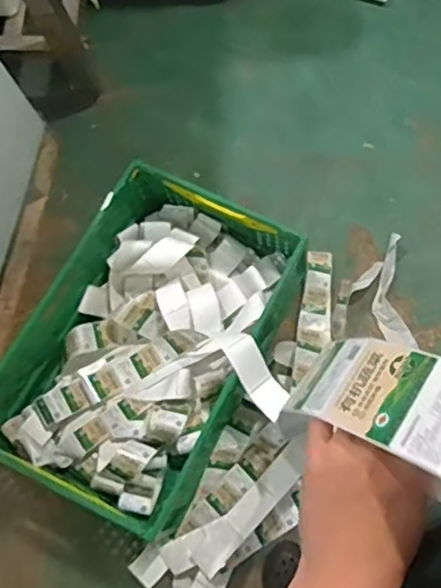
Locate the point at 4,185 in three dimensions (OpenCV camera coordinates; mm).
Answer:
(-409, -219, 1287)

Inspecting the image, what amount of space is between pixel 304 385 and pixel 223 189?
44.22 inches

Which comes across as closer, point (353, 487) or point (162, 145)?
point (353, 487)

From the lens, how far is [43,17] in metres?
1.281

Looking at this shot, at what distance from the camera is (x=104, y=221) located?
1270 mm

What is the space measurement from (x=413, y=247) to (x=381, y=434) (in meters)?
1.085

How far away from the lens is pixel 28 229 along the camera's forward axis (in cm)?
141.0

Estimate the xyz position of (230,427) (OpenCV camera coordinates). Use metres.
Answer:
(0.028, 0.257, 1.253)

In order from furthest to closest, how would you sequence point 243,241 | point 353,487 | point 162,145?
point 162,145 → point 243,241 → point 353,487

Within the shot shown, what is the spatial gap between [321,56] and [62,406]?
1.032 m

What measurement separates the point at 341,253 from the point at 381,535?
1073 millimetres

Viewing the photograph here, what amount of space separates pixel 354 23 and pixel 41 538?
1.376 meters

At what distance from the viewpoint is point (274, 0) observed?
62.86 inches

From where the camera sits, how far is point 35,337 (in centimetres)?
127.2

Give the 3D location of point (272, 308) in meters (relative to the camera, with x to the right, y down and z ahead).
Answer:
(0.108, 0.026, 1.225)

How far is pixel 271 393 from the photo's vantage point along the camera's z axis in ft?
3.770

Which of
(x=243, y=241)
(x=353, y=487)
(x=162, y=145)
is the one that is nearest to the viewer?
(x=353, y=487)

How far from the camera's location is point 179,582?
122.4 centimetres

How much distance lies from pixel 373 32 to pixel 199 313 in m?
0.881

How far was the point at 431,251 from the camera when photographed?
1.334 metres

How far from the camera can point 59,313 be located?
1293mm

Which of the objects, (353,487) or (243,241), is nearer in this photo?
(353,487)
